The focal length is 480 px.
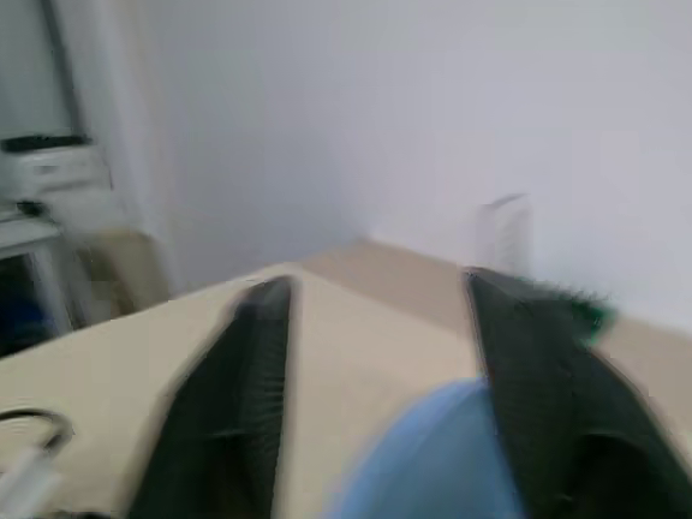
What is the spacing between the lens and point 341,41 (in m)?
0.844

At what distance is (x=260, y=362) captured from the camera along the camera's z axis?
7.0cm

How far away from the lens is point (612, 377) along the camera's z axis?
0.071m

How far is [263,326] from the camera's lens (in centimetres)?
7.4
